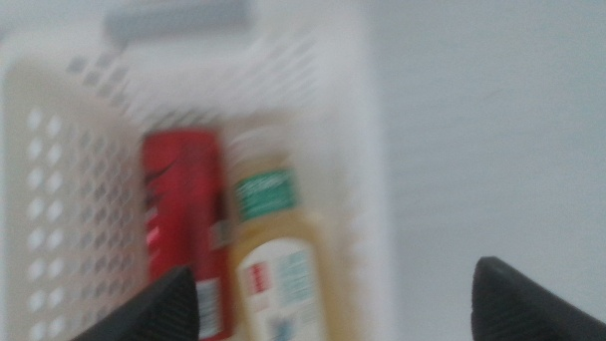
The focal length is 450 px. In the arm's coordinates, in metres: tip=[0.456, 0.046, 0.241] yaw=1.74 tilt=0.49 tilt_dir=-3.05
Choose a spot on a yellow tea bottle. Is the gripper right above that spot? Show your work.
Yellow tea bottle: at (278, 269)
Spot straight below the gripper: (319, 264)
Gap right in the picture ≈ -0.023 m
Gap up in the picture ≈ -0.002 m
Picture right, in the arm's axes = (cos(yaw), sin(yaw)) = (cos(1.74), sin(1.74)) = (-0.168, 0.986)
Picture up, in the arm's axes = (-sin(yaw), cos(yaw)) = (-0.986, -0.168)
Move = gap right × picture right + gap up × picture up = -0.023 × (-0.168, 0.986) + (-0.002) × (-0.986, -0.168) = (0.006, -0.022) m
New position = tip + move = (0.456, 0.046) + (0.006, -0.022) = (0.462, 0.024) m
Length of the move = √(0.006² + (-0.022)²) = 0.023 m
Lined up (within 0.02 m)? 0.023 ≥ 0.02, so no
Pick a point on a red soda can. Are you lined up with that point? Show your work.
Red soda can: at (183, 229)
Spot straight below the gripper: (319, 264)
Gap right in the picture ≈ -0.080 m
Gap up in the picture ≈ 0.023 m
Picture right, in the arm's axes = (cos(yaw), sin(yaw)) = (cos(1.74), sin(1.74)) = (-0.168, 0.986)
Picture up, in the arm's axes = (-sin(yaw), cos(yaw)) = (-0.986, -0.168)
Move = gap right × picture right + gap up × picture up = -0.080 × (-0.168, 0.986) + 0.023 × (-0.986, -0.168) = (-0.009, -0.083) m
New position = tip + move = (0.456, 0.046) + (-0.009, -0.083) = (0.447, -0.037) m
Length of the move = √((-0.009)² + (-0.083)²) = 0.083 m
Lined up (within 0.02 m)? 0.083 ≥ 0.02, so no
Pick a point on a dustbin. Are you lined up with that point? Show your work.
Dustbin: at (60, 199)
Spot straight below the gripper: (319, 264)
Gap right in the picture ≈ -0.143 m
Gap up in the picture ≈ 0.041 m
Picture right, in the arm's axes = (cos(yaw), sin(yaw)) = (cos(1.74), sin(1.74)) = (-0.168, 0.986)
Picture up, in the arm's axes = (-sin(yaw), cos(yaw)) = (-0.986, -0.168)
Move = gap right × picture right + gap up × picture up = -0.143 × (-0.168, 0.986) + 0.041 × (-0.986, -0.168) = (-0.016, -0.148) m
New position = tip + move = (0.456, 0.046) + (-0.016, -0.148) = (0.440, -0.102) m
Length of the move = √((-0.016)² + (-0.148)²) = 0.149 m
Lined up (within 0.02 m)? 0.149 ≥ 0.02, so no
